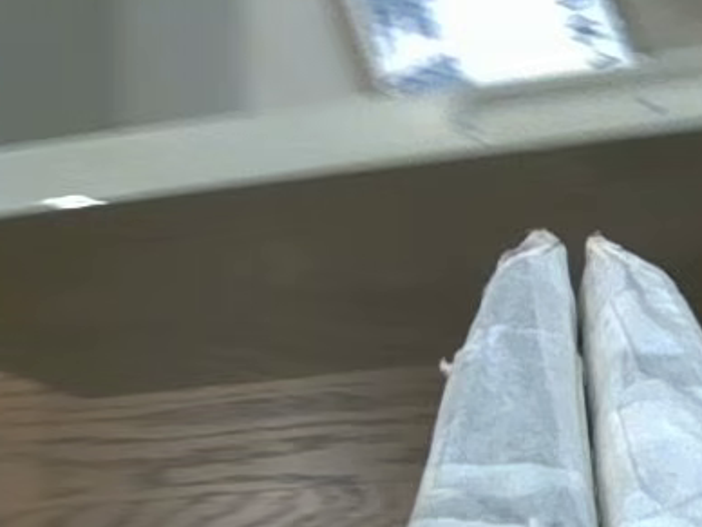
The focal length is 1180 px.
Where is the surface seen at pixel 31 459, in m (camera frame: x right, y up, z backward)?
(-0.254, -0.159, -0.966)

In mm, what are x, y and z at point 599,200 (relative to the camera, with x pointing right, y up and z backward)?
(69, 17, -320)

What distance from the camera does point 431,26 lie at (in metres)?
0.488

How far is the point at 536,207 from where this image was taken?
0.323m

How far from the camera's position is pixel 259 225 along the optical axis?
13.04 inches

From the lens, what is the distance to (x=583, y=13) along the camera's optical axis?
0.483 m

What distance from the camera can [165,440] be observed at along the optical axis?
940mm

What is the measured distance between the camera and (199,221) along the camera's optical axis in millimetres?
326

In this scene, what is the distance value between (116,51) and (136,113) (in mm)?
34

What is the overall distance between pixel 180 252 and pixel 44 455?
66.4 cm

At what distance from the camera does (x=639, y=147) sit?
285mm

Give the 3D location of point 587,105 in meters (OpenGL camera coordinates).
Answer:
(0.058, 0.038, -0.283)

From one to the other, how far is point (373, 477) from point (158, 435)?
0.590 feet

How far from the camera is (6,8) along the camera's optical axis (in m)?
0.471

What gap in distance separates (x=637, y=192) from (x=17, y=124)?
0.255 metres

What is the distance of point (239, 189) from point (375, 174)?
0.035 meters

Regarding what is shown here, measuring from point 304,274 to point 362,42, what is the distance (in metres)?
0.196

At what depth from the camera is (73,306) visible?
1.333 ft
